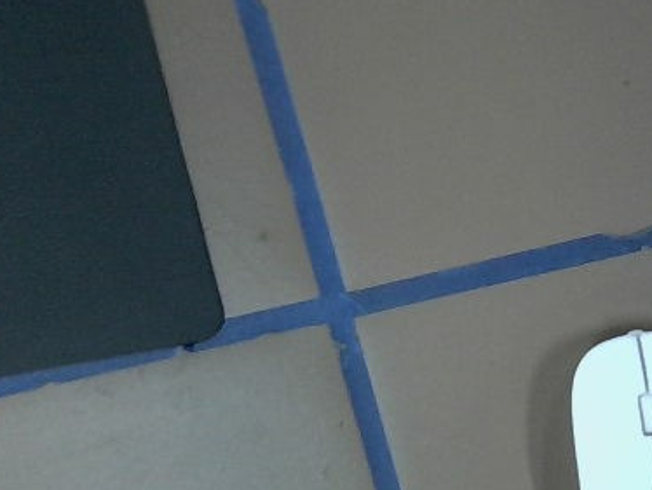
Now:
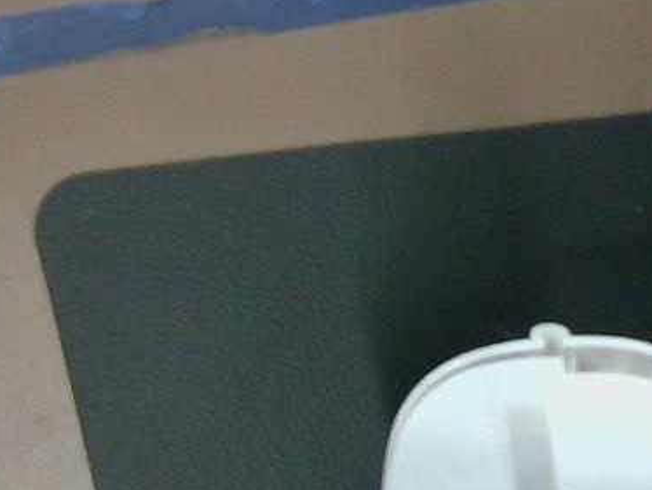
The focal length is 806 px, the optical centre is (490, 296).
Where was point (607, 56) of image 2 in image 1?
out of view
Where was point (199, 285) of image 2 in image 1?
out of view
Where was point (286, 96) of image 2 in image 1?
out of view
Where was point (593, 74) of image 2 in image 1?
out of view
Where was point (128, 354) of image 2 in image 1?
out of view
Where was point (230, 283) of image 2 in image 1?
out of view
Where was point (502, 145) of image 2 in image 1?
out of view
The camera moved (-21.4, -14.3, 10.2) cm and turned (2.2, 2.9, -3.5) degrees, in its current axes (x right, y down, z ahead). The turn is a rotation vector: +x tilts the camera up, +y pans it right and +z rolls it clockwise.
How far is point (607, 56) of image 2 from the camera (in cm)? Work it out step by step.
Match in image 1: out of view, so can't triangulate
Depth ≈ 14.6 cm
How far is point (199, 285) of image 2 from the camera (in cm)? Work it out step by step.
Match in image 1: out of view, so can't triangulate
Depth ≈ 15.2 cm
